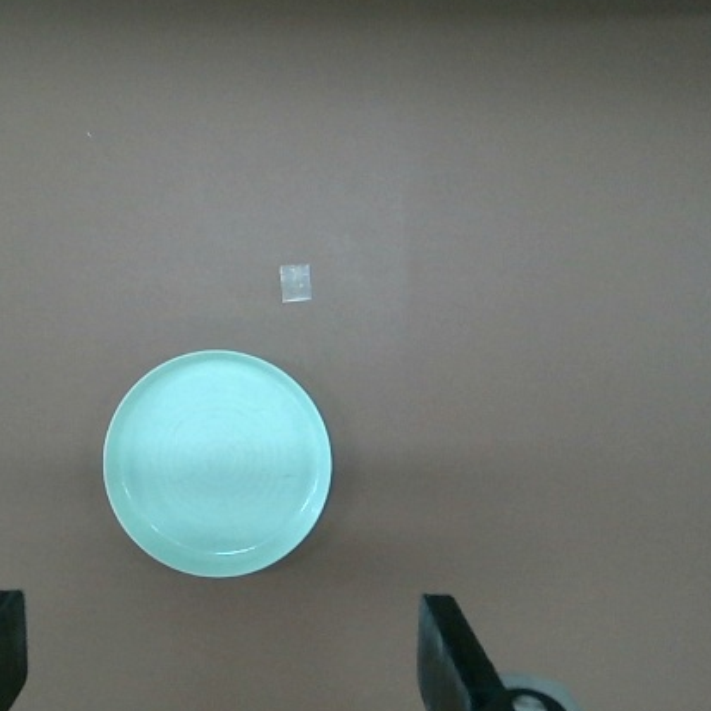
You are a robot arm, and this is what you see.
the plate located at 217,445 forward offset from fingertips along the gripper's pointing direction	38.6 cm
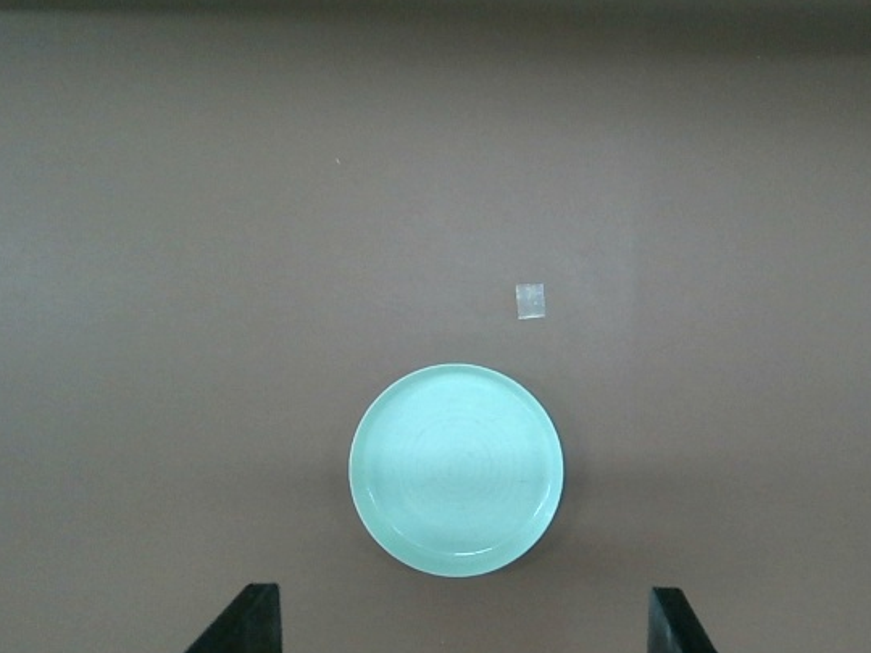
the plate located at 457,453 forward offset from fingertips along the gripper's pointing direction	38.5 cm
